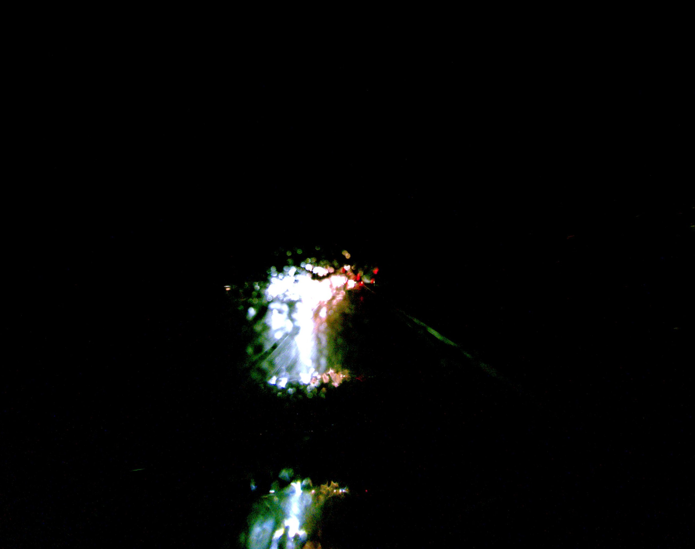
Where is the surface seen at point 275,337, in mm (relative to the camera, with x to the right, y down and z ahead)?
(-1933, 1597, 6542)

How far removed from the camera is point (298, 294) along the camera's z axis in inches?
623

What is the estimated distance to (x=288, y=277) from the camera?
15783 mm

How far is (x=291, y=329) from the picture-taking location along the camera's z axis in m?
7.04

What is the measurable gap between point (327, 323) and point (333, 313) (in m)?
1.99

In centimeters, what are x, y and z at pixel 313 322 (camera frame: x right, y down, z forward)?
(-125, 158, 847)

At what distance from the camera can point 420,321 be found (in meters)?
8.06

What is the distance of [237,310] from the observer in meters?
11.2

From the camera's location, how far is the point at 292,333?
6.86 metres

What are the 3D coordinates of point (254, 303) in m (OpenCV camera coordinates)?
(-5.40, 1.65, 14.33)

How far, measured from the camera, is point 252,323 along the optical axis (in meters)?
8.27

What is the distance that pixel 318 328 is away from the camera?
7443 mm

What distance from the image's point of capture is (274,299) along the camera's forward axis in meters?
15.6

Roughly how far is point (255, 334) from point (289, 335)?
3.21 feet
